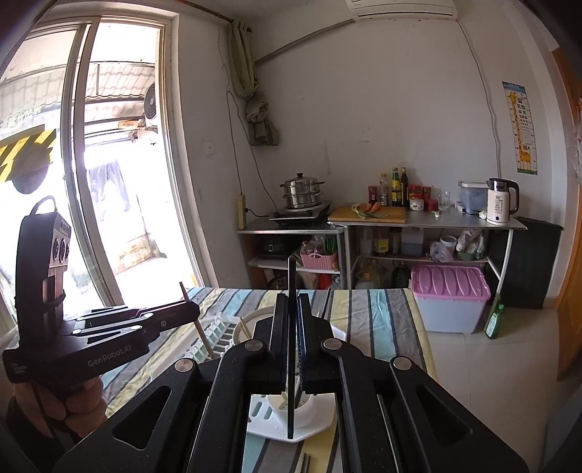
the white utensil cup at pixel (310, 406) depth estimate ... 0.25 meters
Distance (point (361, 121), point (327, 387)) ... 1.63 meters
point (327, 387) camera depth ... 0.06 meters
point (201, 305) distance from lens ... 0.65 meters
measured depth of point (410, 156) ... 1.26 meters
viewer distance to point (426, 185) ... 1.26 meters
